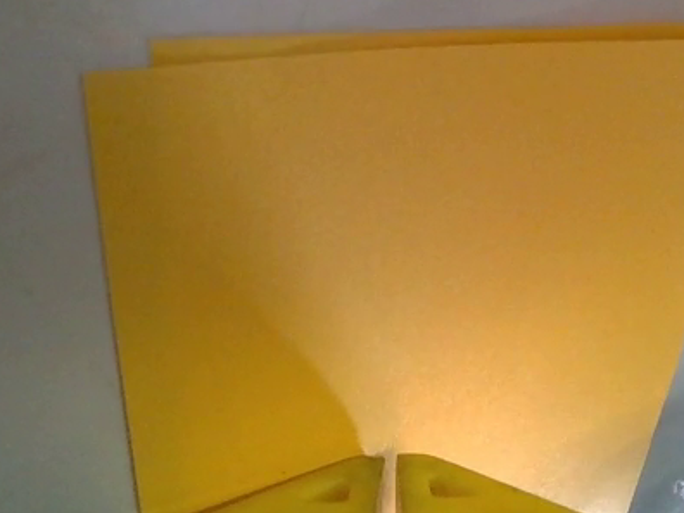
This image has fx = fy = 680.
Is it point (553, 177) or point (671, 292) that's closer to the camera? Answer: Point (553, 177) is the nearer one.
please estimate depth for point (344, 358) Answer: 8.2cm from the camera.
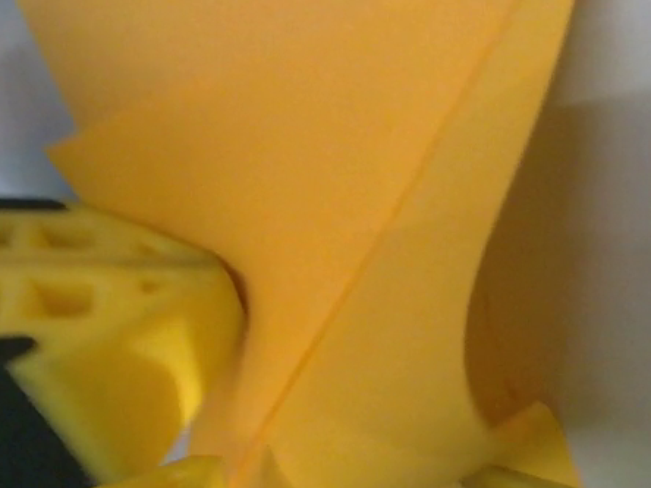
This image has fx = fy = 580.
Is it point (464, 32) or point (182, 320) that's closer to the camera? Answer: Point (464, 32) is the nearer one.
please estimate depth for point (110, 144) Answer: 11.1cm from the camera.
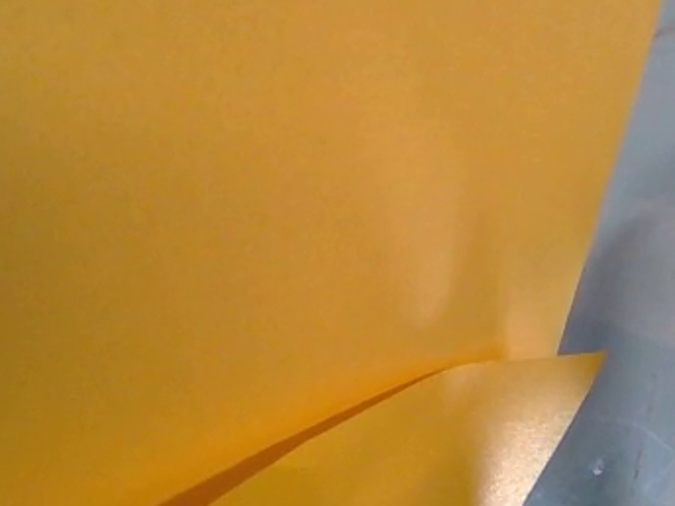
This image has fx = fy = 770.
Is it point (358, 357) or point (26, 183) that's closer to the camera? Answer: Point (26, 183) is the nearer one.
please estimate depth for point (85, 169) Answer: 5.7cm from the camera.
